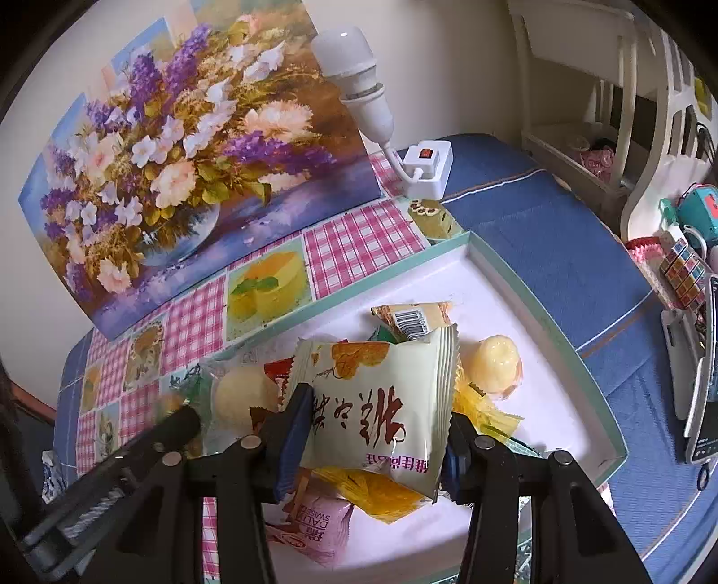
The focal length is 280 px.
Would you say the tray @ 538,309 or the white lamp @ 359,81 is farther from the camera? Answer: The tray
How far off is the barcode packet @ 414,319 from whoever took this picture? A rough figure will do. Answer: 0.18 m
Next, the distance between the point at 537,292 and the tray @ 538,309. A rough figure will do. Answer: 0.04 m
